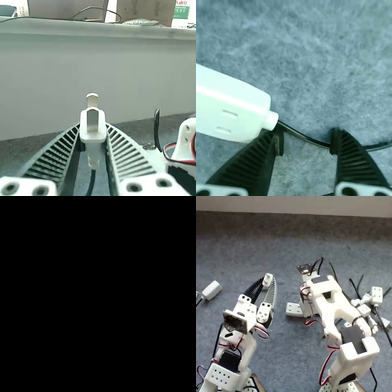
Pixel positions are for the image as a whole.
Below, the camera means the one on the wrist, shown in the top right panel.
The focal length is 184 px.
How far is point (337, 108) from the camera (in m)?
0.110
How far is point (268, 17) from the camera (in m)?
0.088
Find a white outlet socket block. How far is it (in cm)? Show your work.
Location: (214, 108)
Edges: (210, 135), (227, 75)
Apparent size = √((227 − 210)² + (135 − 75)²) = 62 px
Physical size ≈ 3.3 cm
Distance from the camera = focal length × physical size ÷ apparent size = 184 × 3.3 ÷ 62 = 9.8 cm
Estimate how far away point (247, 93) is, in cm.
9.5
